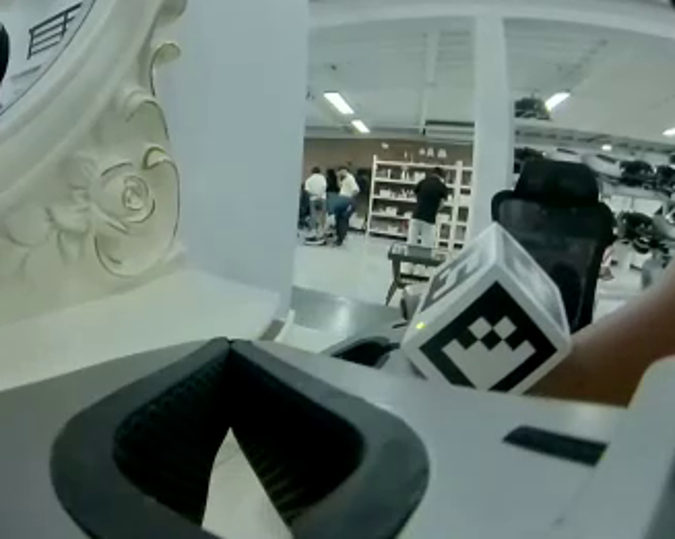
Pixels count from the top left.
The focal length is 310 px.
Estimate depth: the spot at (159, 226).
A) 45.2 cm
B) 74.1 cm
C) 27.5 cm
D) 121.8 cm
C) 27.5 cm
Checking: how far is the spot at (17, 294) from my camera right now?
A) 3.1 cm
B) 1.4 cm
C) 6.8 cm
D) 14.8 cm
D) 14.8 cm
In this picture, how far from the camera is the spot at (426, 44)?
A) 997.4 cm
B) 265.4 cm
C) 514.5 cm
B) 265.4 cm
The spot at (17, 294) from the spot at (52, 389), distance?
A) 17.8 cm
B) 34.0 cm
A) 17.8 cm
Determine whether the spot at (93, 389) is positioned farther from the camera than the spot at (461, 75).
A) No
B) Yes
A) No
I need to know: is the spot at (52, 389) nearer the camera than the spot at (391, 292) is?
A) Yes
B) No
A) Yes
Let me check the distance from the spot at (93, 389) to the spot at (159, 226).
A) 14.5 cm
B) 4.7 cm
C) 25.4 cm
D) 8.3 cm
C) 25.4 cm
